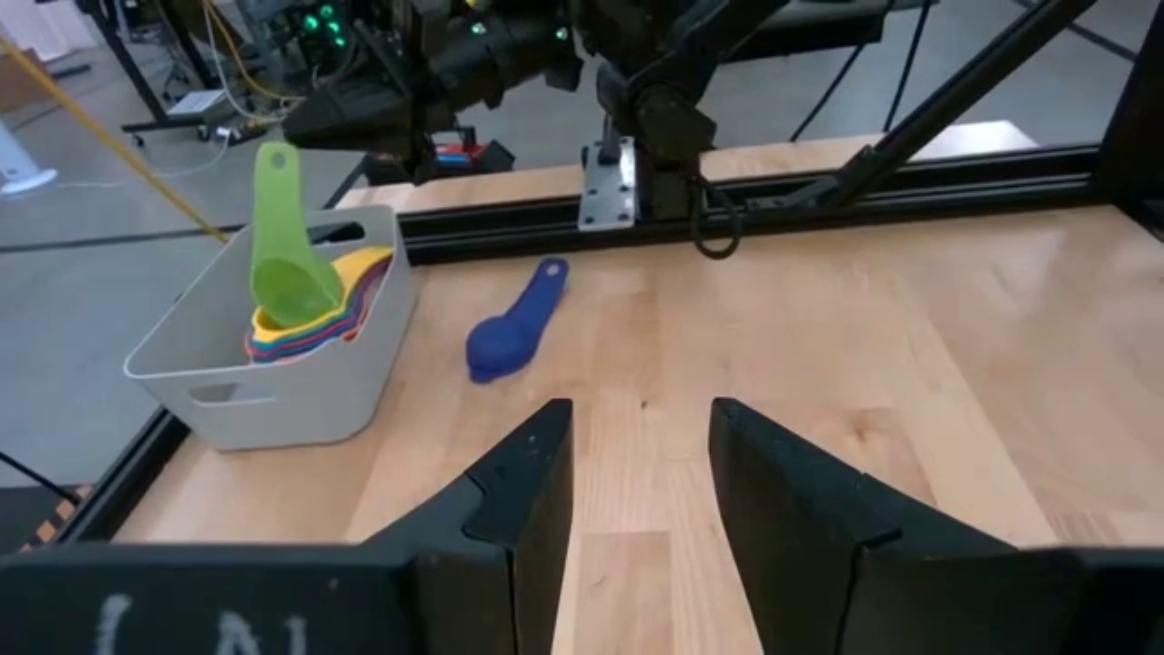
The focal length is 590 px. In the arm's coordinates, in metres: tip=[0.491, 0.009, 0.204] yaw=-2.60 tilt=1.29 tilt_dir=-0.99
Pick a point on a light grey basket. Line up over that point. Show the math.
Light grey basket: pixel (273, 393)
Going straight down, the gripper lands: below the image
Error right in the image ≈ -0.223 m
Error up in the image ≈ 0.191 m
Image right, in the arm's axes = (cos(yaw), sin(yaw)) = (cos(-2.60), sin(-2.60)) = (-0.857, -0.516)
Image up, in the arm's axes = (-sin(yaw), cos(yaw)) = (0.516, -0.857)
Move = error right × image right + error up × image up = -0.223 × (-0.857, -0.516) + 0.191 × (0.516, -0.857) = (0.290, -0.049) m
Target = tip + move = (0.491, 0.009) + (0.290, -0.049) = (0.781, -0.040) m
Distance to move = √(0.290² + (-0.049)²) = 0.294 m
Already lined up (within 0.02 m)? 0.294 ≥ 0.02, so no
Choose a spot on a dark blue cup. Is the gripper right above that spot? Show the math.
Dark blue cup: pixel (510, 337)
Going straight down, the gripper lands: below the image
Error right in the image ≈ -0.091 m
Error up in the image ≈ 0.268 m
Image right, in the arm's axes = (cos(yaw), sin(yaw)) = (cos(-2.60), sin(-2.60)) = (-0.857, -0.516)
Image up, in the arm's axes = (-sin(yaw), cos(yaw)) = (0.516, -0.857)
Move = error right × image right + error up × image up = -0.091 × (-0.857, -0.516) + 0.268 × (0.516, -0.857) = (0.216, -0.183) m
Target = tip + move = (0.491, 0.009) + (0.216, -0.183) = (0.707, -0.174) m
Distance to move = √(0.216² + (-0.183)²) = 0.283 m
Lined up (within 0.02 m)? 0.283 ≥ 0.02, so no
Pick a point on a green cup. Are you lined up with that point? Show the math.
Green cup: pixel (291, 273)
Going straight down, the gripper lands: below the image
Error right in the image ≈ -0.211 m
Error up in the image ≈ 0.246 m
Image right, in the arm's axes = (cos(yaw), sin(yaw)) = (cos(-2.60), sin(-2.60)) = (-0.857, -0.516)
Image up, in the arm's axes = (-sin(yaw), cos(yaw)) = (0.516, -0.857)
Move = error right × image right + error up × image up = -0.211 × (-0.857, -0.516) + 0.246 × (0.516, -0.857) = (0.308, -0.102) m
Target = tip + move = (0.491, 0.009) + (0.308, -0.102) = (0.799, -0.093) m
Distance to move = √(0.308² + (-0.102)²) = 0.324 m
Lined up (within 0.02 m)? 0.324 ≥ 0.02, so no
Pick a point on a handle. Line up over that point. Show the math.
Handle: pixel (273, 182)
Going straight down, the gripper lands: below the image
Error right in the image ≈ -0.204 m
Error up in the image ≈ 0.260 m
Image right, in the arm's axes = (cos(yaw), sin(yaw)) = (cos(-2.60), sin(-2.60)) = (-0.857, -0.516)
Image up, in the arm's axes = (-sin(yaw), cos(yaw)) = (0.516, -0.857)
Move = error right × image right + error up × image up = -0.204 × (-0.857, -0.516) + 0.260 × (0.516, -0.857) = (0.309, -0.118) m
Target = tip + move = (0.491, 0.009) + (0.309, -0.118) = (0.800, -0.109) m
Distance to move = √(0.309² + (-0.118)²) = 0.331 m
Already lined up (within 0.02 m)? 0.331 ≥ 0.02, so no
